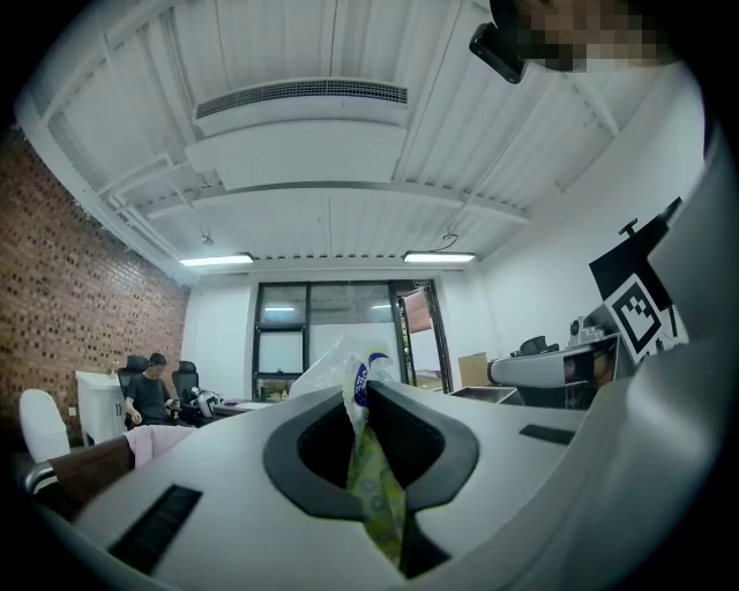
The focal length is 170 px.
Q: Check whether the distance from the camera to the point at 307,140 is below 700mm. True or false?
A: False.
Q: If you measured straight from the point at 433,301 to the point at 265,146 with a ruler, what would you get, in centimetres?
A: About 404.8cm, straight-line.
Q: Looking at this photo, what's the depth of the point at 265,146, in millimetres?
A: Roughly 903mm from the viewpoint.
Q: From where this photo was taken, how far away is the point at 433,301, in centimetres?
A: It's about 399.2cm away.
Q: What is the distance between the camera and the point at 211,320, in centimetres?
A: Roughly 246.5cm.
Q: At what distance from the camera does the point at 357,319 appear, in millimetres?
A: The depth is 3392mm.
